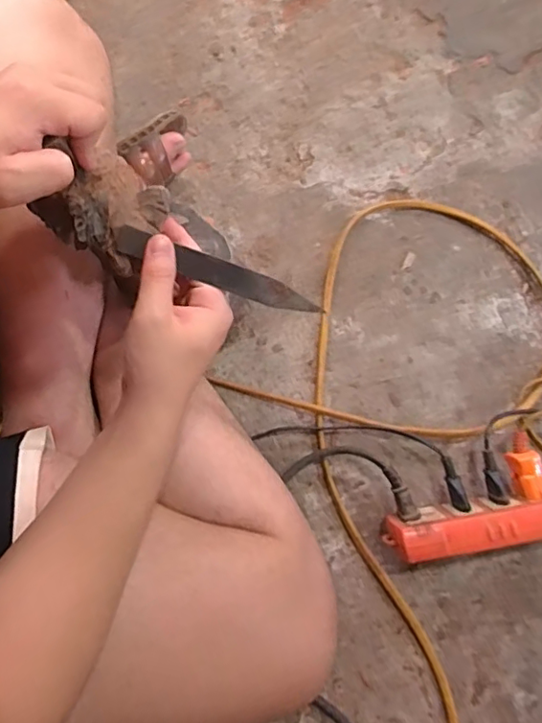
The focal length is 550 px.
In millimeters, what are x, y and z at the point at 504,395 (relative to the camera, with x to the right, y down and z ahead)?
(253, 28, 672)

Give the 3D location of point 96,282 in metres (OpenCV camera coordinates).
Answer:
(-0.177, -0.081, 0.530)

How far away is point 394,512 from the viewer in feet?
2.136

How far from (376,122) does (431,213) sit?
0.137 metres

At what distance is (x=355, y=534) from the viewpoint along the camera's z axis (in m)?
0.657

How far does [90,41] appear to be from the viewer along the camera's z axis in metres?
0.460

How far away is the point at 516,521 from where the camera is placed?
0.605m

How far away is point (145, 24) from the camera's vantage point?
0.665 m

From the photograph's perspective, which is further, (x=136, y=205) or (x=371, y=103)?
(x=371, y=103)

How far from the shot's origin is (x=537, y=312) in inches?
26.83

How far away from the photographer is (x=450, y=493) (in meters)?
0.631

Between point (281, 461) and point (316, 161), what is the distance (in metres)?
0.368

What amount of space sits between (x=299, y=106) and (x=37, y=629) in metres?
0.623

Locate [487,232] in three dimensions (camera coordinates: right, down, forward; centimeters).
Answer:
(25.5, -16.0, 68.0)

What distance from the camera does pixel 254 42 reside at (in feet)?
2.224

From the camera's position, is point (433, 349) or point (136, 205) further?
point (433, 349)

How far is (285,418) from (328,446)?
0.180 feet

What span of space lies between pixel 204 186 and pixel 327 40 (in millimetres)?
263

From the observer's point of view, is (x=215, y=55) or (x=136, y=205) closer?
(x=136, y=205)

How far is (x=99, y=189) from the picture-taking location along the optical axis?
35.5 centimetres

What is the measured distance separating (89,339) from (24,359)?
0.214ft
